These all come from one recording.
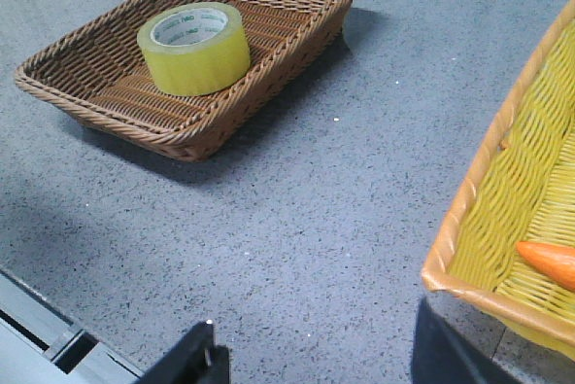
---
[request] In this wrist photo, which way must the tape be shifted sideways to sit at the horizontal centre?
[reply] right
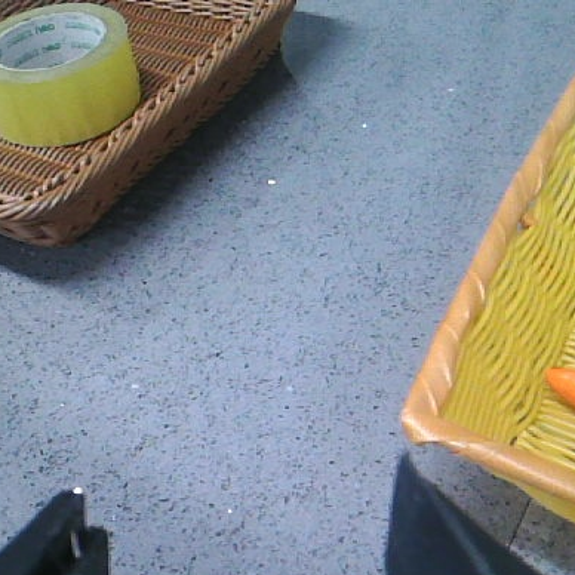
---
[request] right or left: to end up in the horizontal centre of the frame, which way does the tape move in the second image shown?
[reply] right
